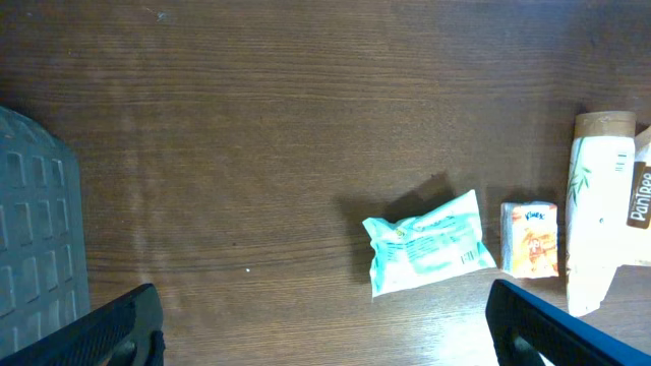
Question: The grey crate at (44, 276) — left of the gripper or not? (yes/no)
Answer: Yes

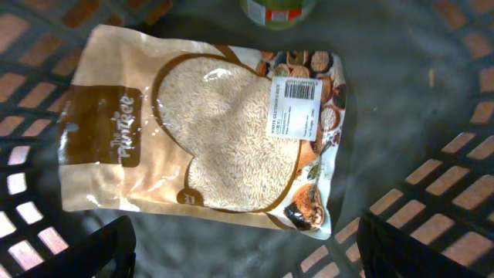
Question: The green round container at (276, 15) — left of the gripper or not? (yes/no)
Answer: No

